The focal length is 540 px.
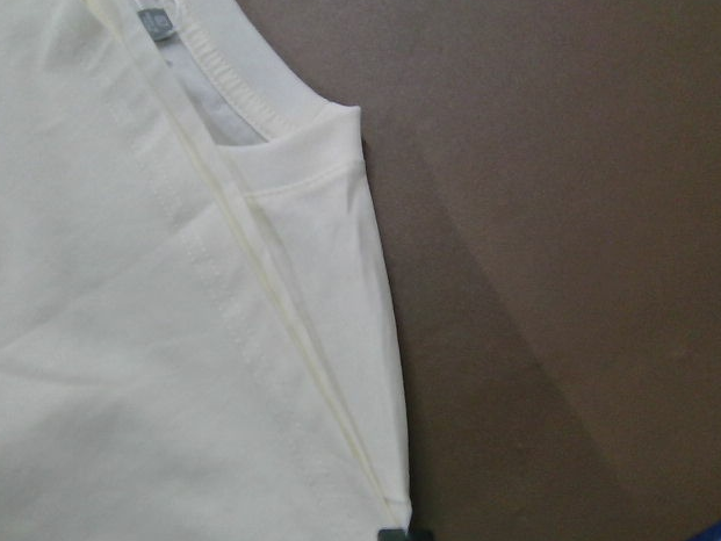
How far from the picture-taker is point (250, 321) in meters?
0.206

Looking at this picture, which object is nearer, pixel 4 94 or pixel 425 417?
pixel 425 417

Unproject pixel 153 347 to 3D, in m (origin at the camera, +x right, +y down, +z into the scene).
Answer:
(-0.081, 0.030, 0.211)

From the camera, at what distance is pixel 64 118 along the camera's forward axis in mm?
226

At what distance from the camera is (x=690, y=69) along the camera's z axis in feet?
0.665

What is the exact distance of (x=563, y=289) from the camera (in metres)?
0.198

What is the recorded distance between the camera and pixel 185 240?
0.214 m

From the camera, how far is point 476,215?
20.5 cm

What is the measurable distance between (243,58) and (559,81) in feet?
0.417

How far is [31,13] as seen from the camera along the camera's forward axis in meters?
0.231

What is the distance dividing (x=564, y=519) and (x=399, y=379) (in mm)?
77

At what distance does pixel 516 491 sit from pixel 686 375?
73 millimetres

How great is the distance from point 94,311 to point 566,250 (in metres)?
0.185

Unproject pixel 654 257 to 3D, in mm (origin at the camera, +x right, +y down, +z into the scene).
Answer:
(107, -5, 196)

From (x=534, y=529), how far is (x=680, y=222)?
123 mm

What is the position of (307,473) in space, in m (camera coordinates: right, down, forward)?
(-0.019, 0.072, 0.190)

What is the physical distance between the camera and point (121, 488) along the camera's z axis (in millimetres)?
206

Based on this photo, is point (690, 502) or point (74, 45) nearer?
point (690, 502)

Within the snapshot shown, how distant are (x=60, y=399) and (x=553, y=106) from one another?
22.4 cm

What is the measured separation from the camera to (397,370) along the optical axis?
187 millimetres
